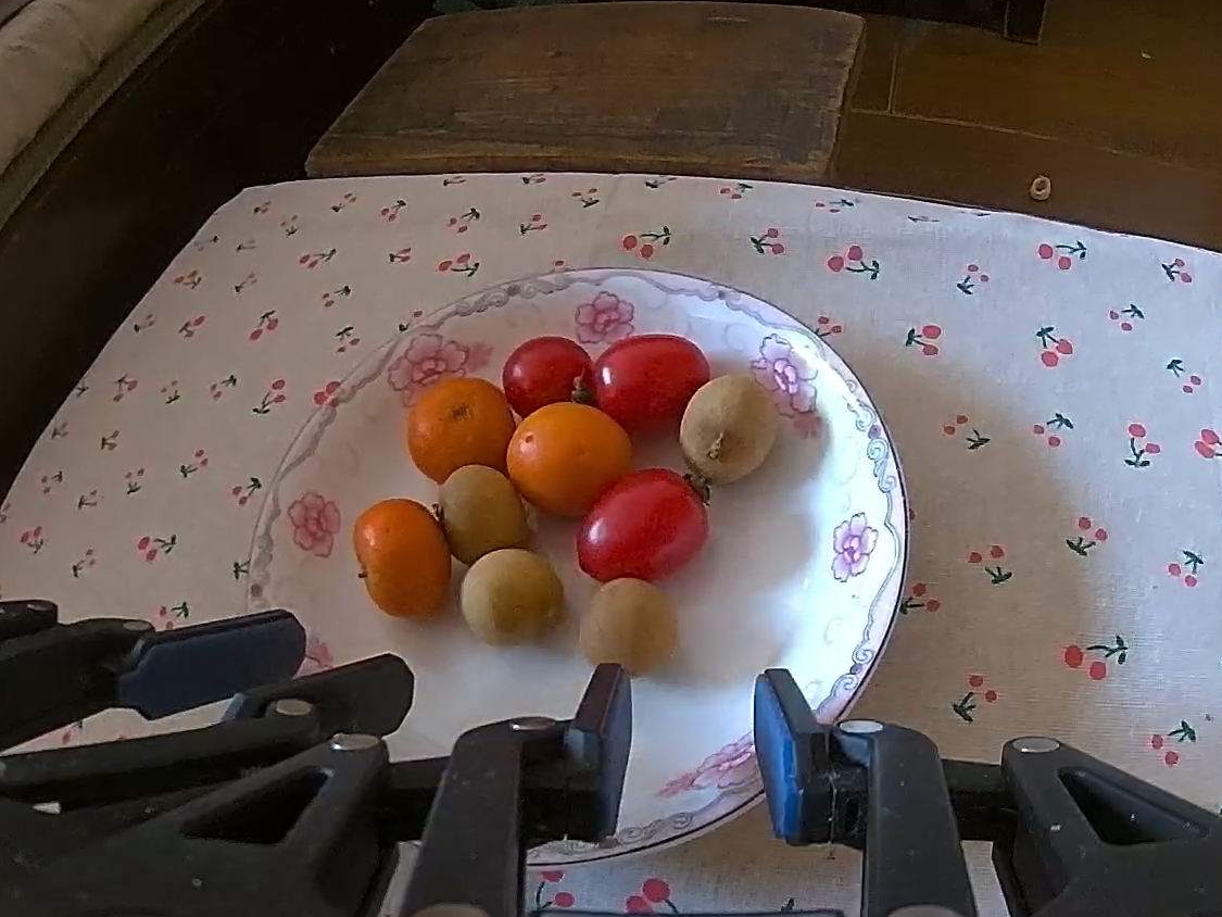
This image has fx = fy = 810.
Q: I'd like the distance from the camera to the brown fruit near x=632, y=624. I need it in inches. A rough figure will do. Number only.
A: 8
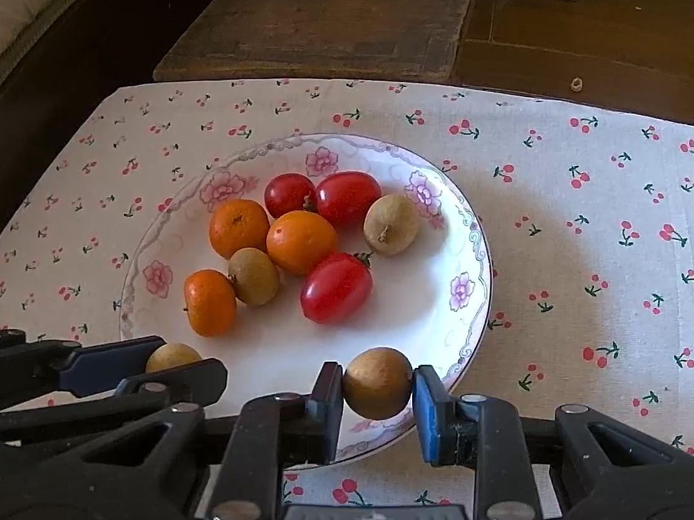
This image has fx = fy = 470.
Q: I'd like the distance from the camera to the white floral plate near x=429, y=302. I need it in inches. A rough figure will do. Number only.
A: 9
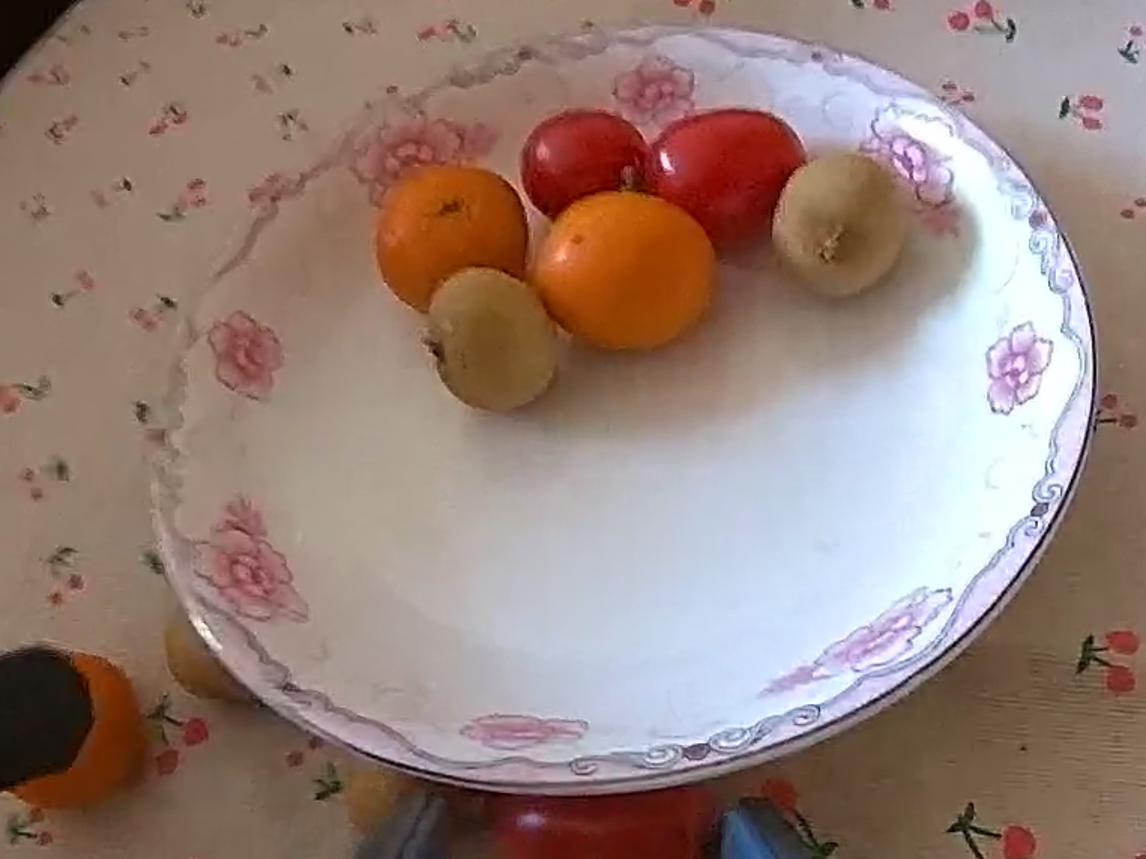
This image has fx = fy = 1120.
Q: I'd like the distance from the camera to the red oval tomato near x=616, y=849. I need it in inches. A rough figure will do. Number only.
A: 7
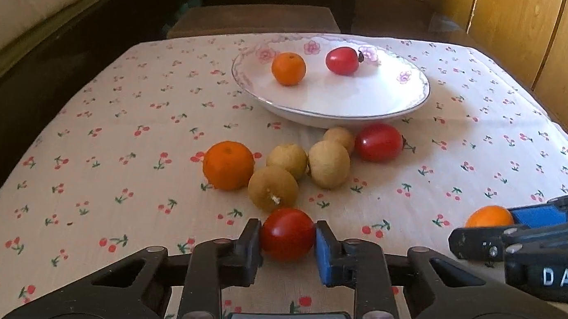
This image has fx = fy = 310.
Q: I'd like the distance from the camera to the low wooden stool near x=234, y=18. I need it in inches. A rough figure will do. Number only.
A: 19
